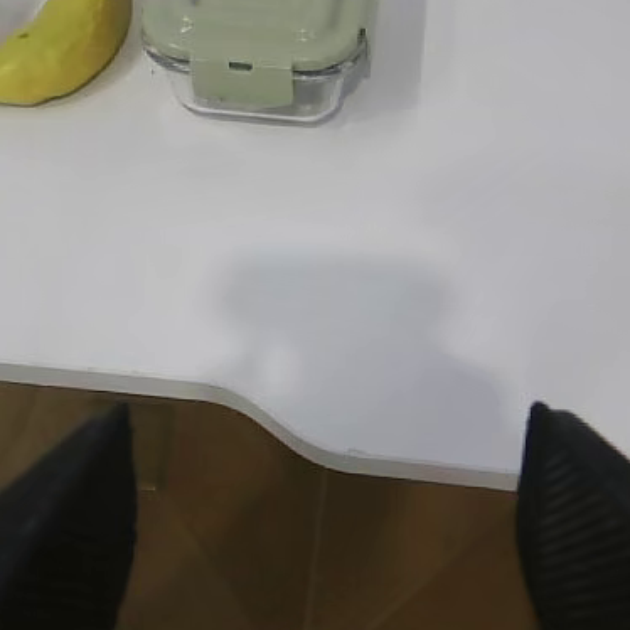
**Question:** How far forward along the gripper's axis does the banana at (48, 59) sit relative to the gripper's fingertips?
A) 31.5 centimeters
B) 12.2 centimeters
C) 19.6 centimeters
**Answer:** A) 31.5 centimeters

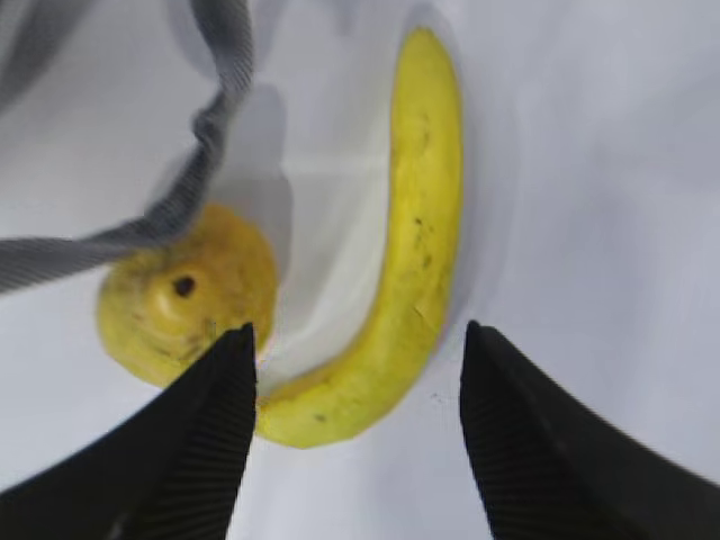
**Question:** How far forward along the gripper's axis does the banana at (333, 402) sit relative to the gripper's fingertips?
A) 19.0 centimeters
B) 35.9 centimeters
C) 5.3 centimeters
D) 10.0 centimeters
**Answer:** D) 10.0 centimeters

